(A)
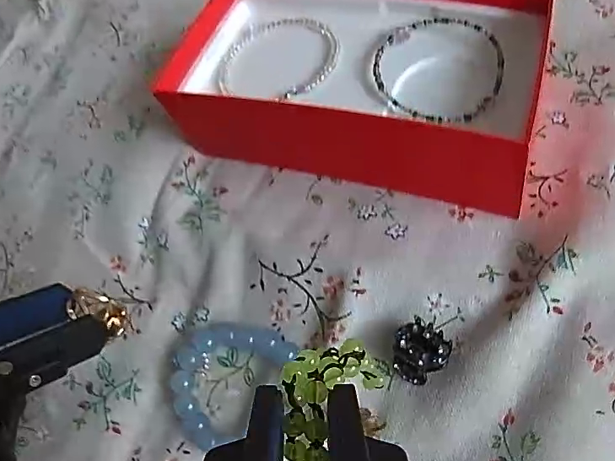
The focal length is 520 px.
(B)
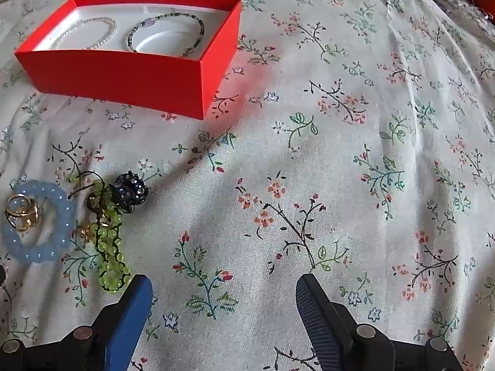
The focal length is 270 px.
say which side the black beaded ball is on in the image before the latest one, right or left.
right
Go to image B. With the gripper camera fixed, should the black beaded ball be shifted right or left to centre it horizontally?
right
